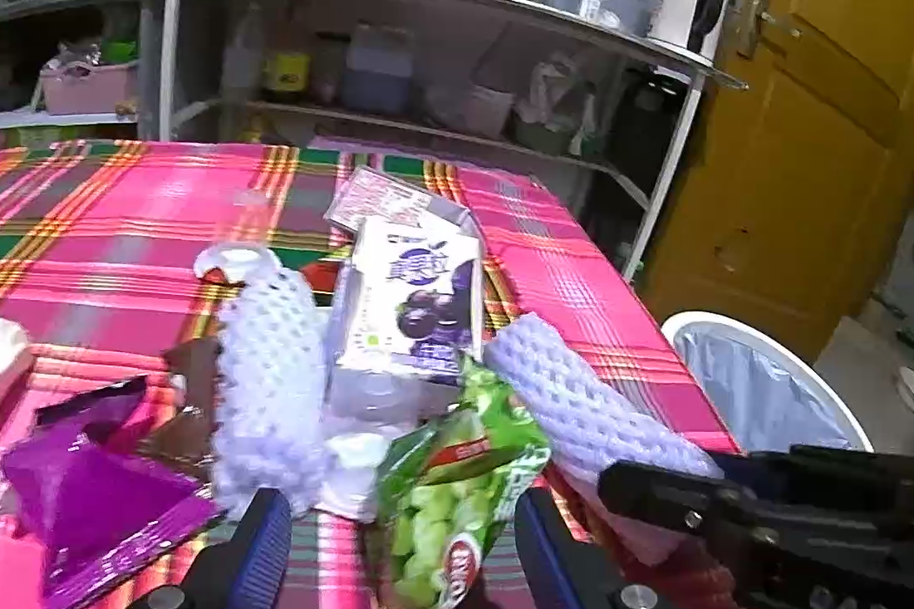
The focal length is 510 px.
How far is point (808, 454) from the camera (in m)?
0.14
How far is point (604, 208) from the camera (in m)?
1.23
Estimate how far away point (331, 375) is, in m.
0.17
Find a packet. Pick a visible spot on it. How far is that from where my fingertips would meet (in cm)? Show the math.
Where the fingertips would meet: pixel (405, 498), depth ≈ 13.1 cm
Packet: pixel (451, 479), depth ≈ 12.7 cm
Ahead = object depth - fingertip depth = 12.7 - 13.1 = -0.4 cm
Right of the fingertips ≈ 1.2 cm
Down from the fingertips ≈ -0.6 cm
Distance = √(ahead² + right² + down²) = √((-0.4)² + 1.2² + (-0.6)²) = 1.4 cm
